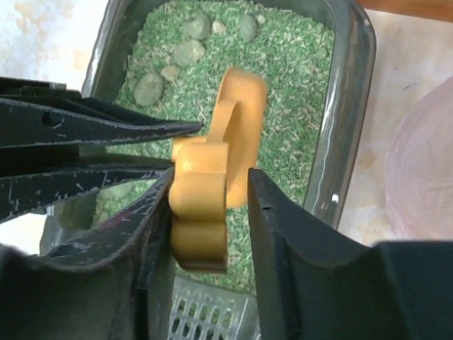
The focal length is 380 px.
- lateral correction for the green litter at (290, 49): right
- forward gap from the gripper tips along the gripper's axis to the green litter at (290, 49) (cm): 23
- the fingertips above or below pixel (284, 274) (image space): above
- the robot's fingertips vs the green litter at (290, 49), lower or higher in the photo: lower
